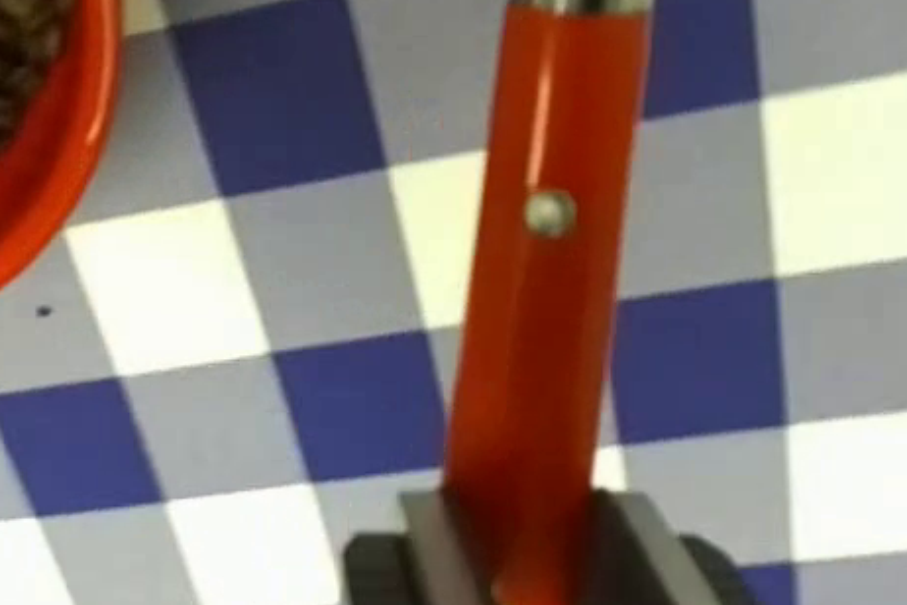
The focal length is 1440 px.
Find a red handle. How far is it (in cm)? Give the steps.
Position in the image: (574, 57)
Edge pixels: (464, 341), (605, 358)
Size in the image = √((605 − 464)² + (358 − 341)²) = 142 px
Physical size ≈ 1.5 cm
Depth = focal length × physical size / size in the image = 1440 × 1.5 / 142 = 15.2 cm
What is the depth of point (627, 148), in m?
0.15
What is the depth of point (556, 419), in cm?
15.6
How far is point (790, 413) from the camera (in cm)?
35.8
